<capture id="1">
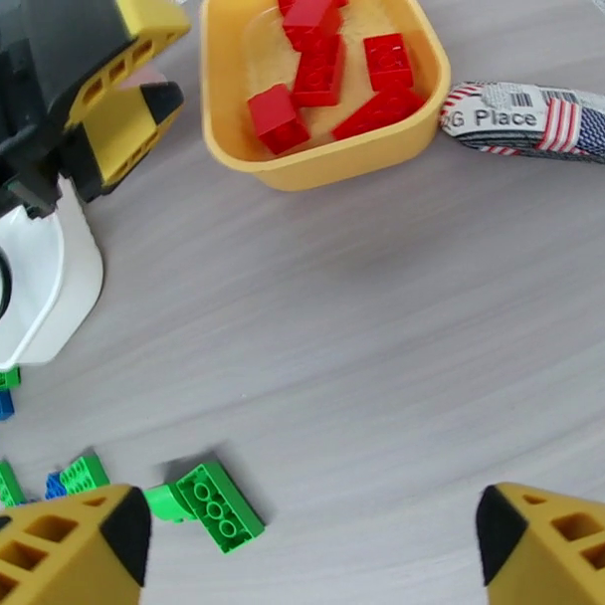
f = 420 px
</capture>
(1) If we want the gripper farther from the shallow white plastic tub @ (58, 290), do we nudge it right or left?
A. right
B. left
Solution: A
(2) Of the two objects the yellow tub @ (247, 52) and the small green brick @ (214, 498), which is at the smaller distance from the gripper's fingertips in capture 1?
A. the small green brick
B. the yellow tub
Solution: A
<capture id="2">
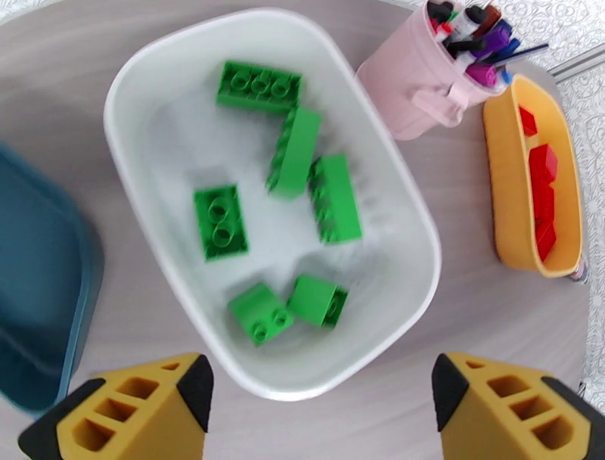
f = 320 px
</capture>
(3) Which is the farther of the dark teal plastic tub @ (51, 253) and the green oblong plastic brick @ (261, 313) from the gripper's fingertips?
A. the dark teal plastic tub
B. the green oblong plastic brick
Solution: A
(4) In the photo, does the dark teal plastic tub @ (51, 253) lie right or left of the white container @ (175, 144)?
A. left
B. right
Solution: A
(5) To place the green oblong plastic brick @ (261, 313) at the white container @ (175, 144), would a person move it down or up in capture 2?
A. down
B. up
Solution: B
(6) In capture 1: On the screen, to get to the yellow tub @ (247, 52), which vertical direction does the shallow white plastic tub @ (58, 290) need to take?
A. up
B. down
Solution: A
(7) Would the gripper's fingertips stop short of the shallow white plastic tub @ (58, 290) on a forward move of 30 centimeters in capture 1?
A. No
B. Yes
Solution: A
